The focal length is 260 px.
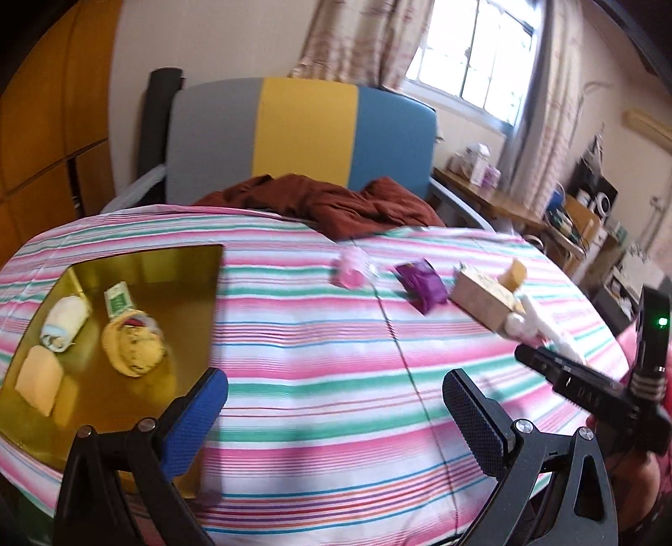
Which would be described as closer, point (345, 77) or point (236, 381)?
point (236, 381)

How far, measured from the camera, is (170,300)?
0.922ft

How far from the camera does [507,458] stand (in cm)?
5.4

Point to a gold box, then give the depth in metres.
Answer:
(198,269), 0.304 metres

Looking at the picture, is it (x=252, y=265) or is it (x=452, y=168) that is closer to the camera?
(x=252, y=265)

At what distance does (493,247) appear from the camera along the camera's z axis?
0.588m

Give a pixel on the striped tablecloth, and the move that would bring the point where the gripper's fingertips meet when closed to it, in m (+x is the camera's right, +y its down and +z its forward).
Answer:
[319,361], offset (-0.014, 0.033, 0.121)

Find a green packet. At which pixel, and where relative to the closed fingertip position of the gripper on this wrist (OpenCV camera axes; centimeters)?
(119, 300), offset (-25.4, -2.8, 9.6)

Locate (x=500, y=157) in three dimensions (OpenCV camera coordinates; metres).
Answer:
(1.115, -0.915, 1.282)

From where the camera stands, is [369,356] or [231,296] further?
[231,296]

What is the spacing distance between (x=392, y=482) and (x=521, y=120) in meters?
1.921

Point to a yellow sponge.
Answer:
[40,382]

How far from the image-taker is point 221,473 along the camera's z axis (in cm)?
15.1

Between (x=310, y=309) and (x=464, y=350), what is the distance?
7.98 inches

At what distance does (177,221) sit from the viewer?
435 millimetres

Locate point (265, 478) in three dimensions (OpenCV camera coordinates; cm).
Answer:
(-5.3, 14.1, 15.6)

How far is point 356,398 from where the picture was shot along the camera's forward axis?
0.740 ft

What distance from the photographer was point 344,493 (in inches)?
6.14

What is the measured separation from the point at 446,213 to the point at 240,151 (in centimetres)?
116.3

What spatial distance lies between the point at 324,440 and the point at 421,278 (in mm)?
244

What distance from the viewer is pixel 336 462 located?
0.577 feet

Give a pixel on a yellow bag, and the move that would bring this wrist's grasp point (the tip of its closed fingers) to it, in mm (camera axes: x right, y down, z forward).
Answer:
[134,347], offset (-174, 12, 42)

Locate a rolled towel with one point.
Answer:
(67,324)
